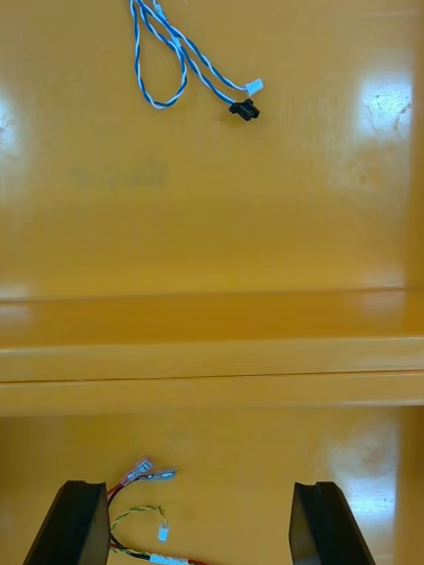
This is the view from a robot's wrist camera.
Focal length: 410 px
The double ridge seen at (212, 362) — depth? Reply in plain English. The camera is 167 millimeters from the double ridge seen at (212, 362).
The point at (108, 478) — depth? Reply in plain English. The camera is 248 millimeters from the point at (108, 478).
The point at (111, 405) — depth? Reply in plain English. The camera is 169 millimeters from the point at (111, 405).
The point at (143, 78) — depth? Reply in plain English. The camera is 204 millimeters from the point at (143, 78).
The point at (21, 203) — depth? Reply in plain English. The camera is 215 millimeters from the point at (21, 203).
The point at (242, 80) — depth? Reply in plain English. The camera is 204 millimeters from the point at (242, 80).
